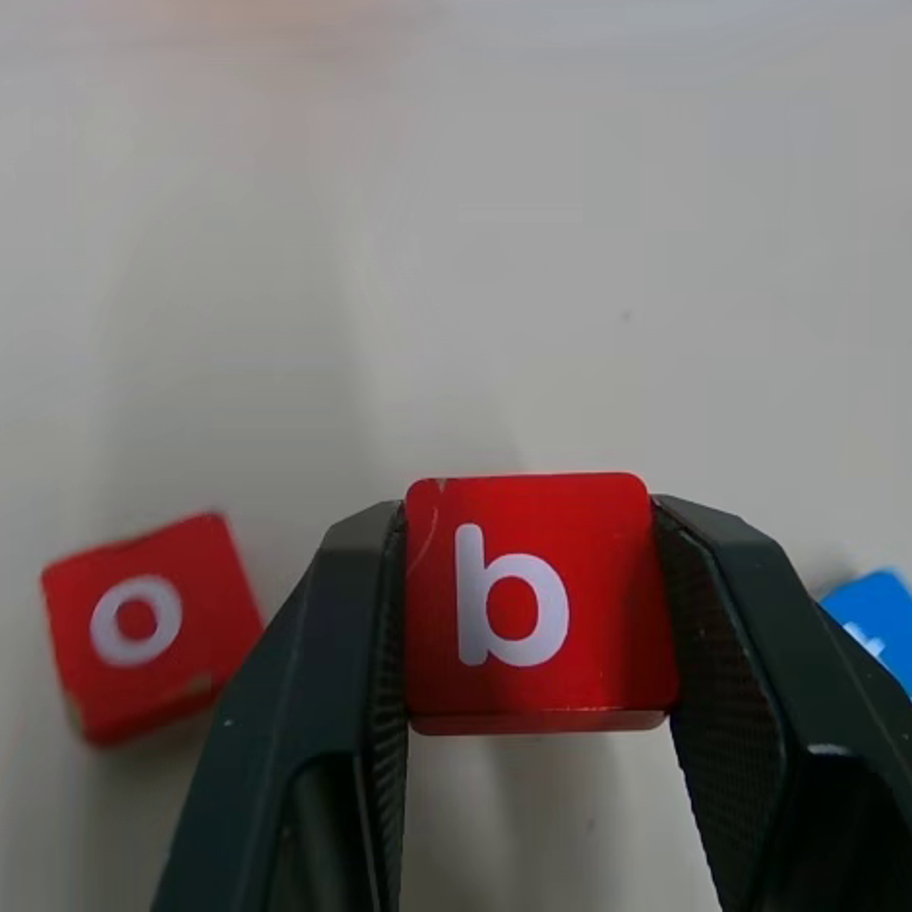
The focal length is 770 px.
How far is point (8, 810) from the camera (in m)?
0.111
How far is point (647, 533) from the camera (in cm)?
9.2
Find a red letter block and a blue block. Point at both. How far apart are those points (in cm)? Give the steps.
Red letter block: pixel (155, 622), depth: about 11.7 cm
Blue block: pixel (874, 607), depth: about 12.4 cm
Gap in the image plane: about 11.5 cm
Depth gap = 12.4 - 11.7 = 0.7 cm
Distance = sqrt(gap in the image plane^2 + depth gap^2) = sqrt(11.5^2 + 0.7^2) = 11.5 cm
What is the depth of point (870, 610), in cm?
12.4
